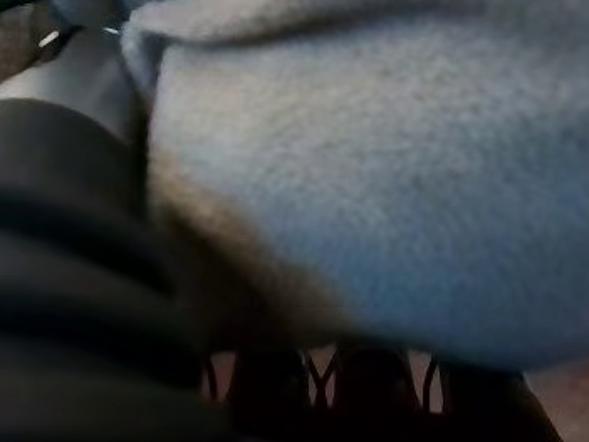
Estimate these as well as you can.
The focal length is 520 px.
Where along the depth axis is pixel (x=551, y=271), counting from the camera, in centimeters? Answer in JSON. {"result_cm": 6.5}
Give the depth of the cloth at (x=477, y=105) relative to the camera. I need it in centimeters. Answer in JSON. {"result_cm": 5.6}
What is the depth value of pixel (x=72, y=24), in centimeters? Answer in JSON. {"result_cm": 8.8}
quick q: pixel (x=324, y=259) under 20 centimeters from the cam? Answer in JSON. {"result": true}
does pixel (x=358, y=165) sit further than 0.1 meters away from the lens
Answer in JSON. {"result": false}
